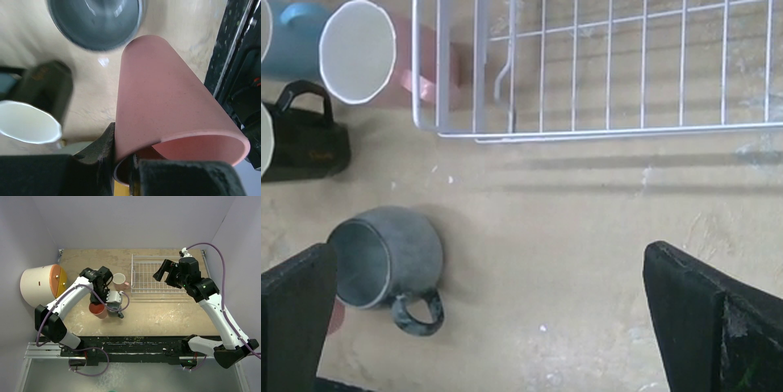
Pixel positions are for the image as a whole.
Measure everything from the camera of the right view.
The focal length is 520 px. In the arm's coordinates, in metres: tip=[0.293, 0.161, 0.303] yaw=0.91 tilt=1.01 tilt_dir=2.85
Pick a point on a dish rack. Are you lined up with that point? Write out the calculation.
Dish rack: pixel (485, 8)
Where the gripper would land if lowered vertically: (682, 223)
Gap right in the image: about -0.148 m
Gap up in the image: about 0.181 m
Image right, in the arm's axes = (cos(yaw), sin(yaw)) = (cos(0.91), sin(0.91)) = (0.614, 0.790)
Image up, in the arm's axes = (-sin(yaw), cos(yaw)) = (-0.790, 0.614)
Move = gap right * image right + gap up * image up = -0.148 * (0.614, 0.790) + 0.181 * (-0.790, 0.614) = (-0.234, -0.006) m
New position = tip + move = (0.293, 0.161) + (-0.234, -0.006) = (0.059, 0.155) m
Length of the move = sqrt((-0.234)^2 + (-0.006)^2) = 0.234 m
Lined up (within 0.02 m)? 0.234 >= 0.02, so no
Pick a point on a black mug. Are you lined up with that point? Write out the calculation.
Black mug: pixel (294, 140)
Where the gripper would land if lowered vertically: (682, 223)
Gap right in the image: about -0.332 m
Gap up in the image: about 0.078 m
Image right, in the arm's axes = (cos(yaw), sin(yaw)) = (cos(0.91), sin(0.91)) = (0.614, 0.790)
Image up, in the arm's axes = (-sin(yaw), cos(yaw)) = (-0.790, 0.614)
Move = gap right * image right + gap up * image up = -0.332 * (0.614, 0.790) + 0.078 * (-0.790, 0.614) = (-0.265, -0.214) m
New position = tip + move = (0.293, 0.161) + (-0.265, -0.214) = (0.028, -0.053) m
Length of the move = sqrt((-0.265)^2 + (-0.214)^2) = 0.341 m
Lined up (within 0.02 m)? 0.341 >= 0.02, so no
